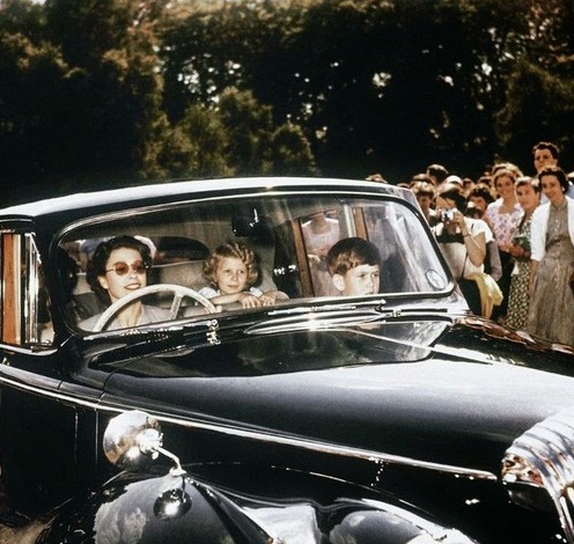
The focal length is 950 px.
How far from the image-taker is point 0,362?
3.76 m

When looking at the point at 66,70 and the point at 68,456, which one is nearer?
the point at 68,456

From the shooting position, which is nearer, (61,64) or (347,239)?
(347,239)

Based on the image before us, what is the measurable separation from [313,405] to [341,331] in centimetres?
59

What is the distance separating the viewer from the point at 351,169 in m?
46.7

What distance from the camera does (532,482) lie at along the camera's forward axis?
230 cm

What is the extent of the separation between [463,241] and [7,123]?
97.1 ft

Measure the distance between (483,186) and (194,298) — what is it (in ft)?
24.1

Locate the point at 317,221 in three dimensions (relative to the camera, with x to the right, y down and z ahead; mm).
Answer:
(133, -219, 4115)

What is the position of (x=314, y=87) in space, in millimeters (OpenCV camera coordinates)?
(1359, -9230, 47430)

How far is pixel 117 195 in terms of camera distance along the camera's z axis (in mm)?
3670

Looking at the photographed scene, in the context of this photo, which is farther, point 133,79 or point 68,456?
point 133,79

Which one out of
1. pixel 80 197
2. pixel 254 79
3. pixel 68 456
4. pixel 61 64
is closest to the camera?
pixel 68 456

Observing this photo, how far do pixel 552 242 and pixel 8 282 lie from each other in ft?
16.3

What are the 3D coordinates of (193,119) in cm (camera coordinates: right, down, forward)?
(-431, -704, 4380)

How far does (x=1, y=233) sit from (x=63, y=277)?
56 cm

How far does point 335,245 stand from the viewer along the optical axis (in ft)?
13.0

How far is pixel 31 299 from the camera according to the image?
3606 millimetres

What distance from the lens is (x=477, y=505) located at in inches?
93.0

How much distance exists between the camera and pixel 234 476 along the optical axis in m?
2.65

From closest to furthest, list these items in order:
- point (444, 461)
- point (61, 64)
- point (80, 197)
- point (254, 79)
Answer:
point (444, 461), point (80, 197), point (61, 64), point (254, 79)

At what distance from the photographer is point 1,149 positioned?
113ft

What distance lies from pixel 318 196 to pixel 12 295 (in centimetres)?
132
